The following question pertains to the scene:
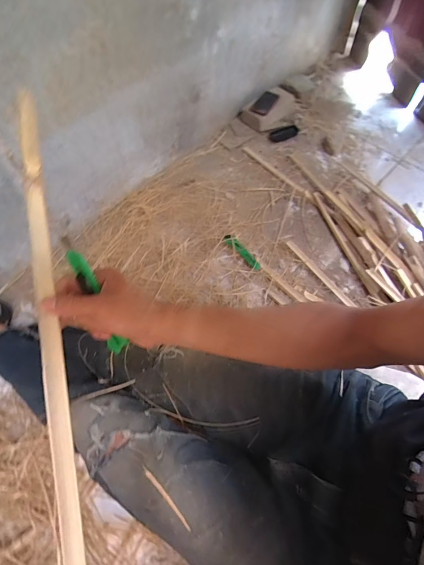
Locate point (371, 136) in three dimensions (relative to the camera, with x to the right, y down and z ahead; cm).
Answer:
(61.2, -55.8, 127.1)

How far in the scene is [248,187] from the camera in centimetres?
115.1

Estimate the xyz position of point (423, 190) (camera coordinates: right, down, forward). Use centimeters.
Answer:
(72.2, -31.2, 113.2)

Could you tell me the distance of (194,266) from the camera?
0.975 meters

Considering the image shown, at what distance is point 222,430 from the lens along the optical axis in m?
0.548

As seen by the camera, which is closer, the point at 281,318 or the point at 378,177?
the point at 281,318

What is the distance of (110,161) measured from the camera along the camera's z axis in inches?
40.21

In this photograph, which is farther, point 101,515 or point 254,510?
point 101,515

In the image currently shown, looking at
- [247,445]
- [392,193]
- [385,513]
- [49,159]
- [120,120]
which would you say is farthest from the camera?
[392,193]

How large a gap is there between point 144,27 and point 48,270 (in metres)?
0.791

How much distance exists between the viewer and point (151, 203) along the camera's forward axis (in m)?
1.088

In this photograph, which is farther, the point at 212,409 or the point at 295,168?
the point at 295,168

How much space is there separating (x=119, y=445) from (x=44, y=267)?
0.308m

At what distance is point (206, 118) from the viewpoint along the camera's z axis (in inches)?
48.01

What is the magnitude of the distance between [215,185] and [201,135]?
0.245 meters

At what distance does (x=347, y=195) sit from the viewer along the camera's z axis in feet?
3.657

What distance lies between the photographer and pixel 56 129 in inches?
32.67

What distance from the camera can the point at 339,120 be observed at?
1333 mm

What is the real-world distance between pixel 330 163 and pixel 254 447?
3.435ft

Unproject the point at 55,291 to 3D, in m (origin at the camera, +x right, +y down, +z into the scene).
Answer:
(-0.172, 0.010, 0.366)

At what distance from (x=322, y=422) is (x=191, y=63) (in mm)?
1052

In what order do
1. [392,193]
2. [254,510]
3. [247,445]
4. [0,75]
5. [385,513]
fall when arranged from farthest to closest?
[392,193]
[0,75]
[247,445]
[254,510]
[385,513]

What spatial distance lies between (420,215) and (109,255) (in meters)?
1.025
